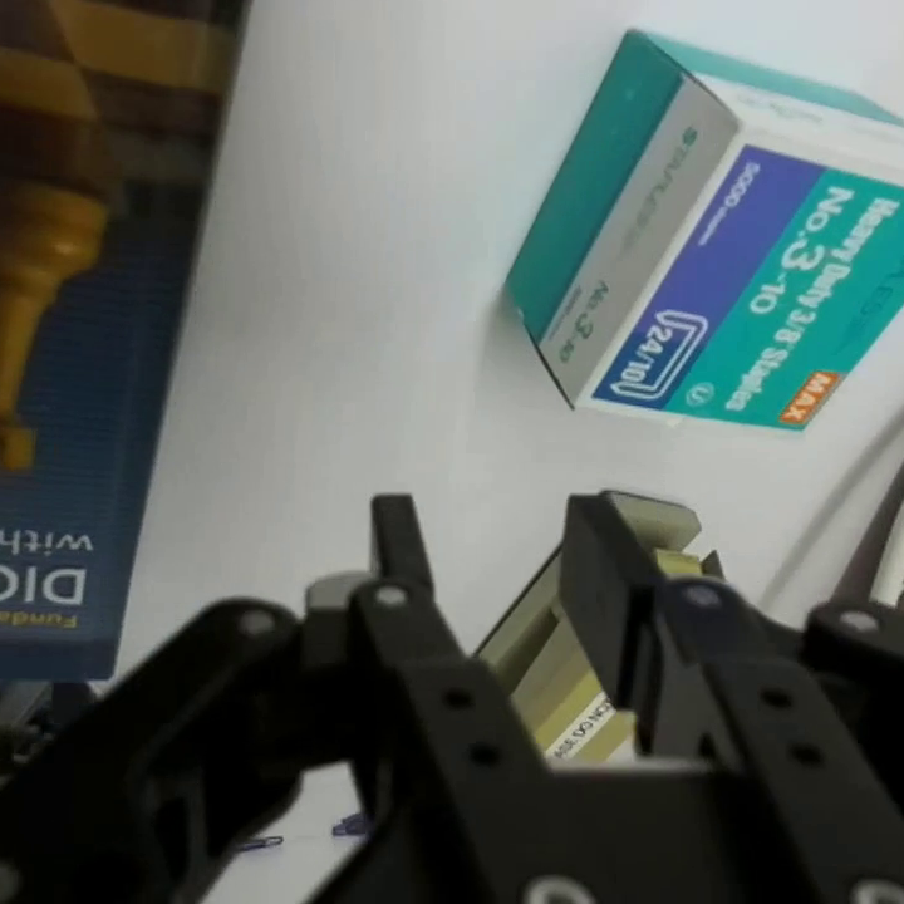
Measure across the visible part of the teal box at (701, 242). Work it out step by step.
Actual size ≈ 8.5 cm
Edges: (558, 172), (882, 332)
Size in the image = √((882 - 558)² + (332 - 172)²) = 361 px
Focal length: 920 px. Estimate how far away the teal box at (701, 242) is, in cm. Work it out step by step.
Depth = focal length × actual size / size in the image = 920 × 8.5 / 361 = 21.7 cm
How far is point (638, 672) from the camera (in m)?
0.14
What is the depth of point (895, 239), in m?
0.20
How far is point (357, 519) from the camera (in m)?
0.32
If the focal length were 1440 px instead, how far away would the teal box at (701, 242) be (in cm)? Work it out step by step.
Depth = focal length × actual size / size in the image = 1440 × 8.5 / 361 = 33.9 cm
